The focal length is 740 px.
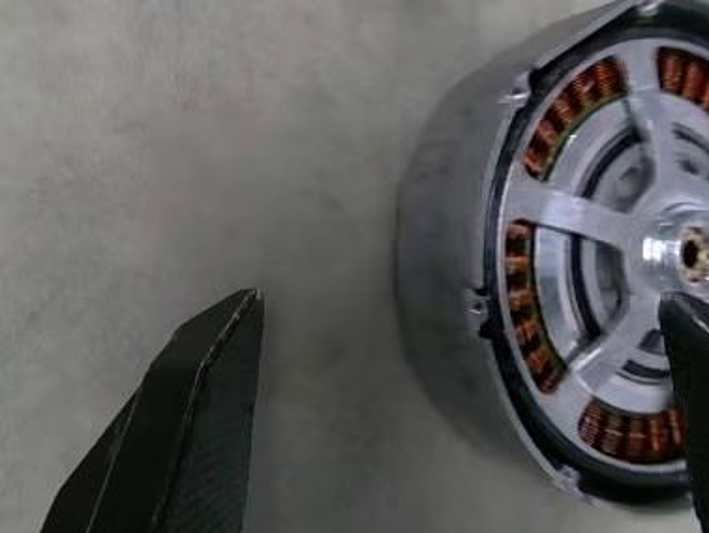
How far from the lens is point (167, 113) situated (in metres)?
0.105

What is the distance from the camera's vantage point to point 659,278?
0.115m

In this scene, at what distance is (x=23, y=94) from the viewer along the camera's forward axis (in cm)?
9.6

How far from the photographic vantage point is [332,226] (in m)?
0.116

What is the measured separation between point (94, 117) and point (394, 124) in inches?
1.85

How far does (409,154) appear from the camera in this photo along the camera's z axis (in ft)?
0.403

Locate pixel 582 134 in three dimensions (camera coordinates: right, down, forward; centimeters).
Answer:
(3.5, -2.0, 11.1)

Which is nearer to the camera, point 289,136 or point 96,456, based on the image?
point 96,456

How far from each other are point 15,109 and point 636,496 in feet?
0.346

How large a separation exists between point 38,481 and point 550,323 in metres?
0.072

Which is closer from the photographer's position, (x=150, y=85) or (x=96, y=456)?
(x=96, y=456)

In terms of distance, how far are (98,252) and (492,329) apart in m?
0.054

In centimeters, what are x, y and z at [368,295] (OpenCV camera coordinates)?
(0.2, 0.4, 11.8)

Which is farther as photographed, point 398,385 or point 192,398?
point 398,385

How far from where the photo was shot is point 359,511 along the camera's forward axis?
0.380ft

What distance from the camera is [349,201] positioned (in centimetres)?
11.7

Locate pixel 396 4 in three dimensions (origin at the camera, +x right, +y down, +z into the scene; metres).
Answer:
(0.007, -0.045, 0.123)

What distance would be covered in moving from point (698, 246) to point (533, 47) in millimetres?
42

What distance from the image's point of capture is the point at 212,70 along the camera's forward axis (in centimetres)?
10.8

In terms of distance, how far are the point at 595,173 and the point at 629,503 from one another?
2.00 inches

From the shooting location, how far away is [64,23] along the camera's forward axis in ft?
0.323
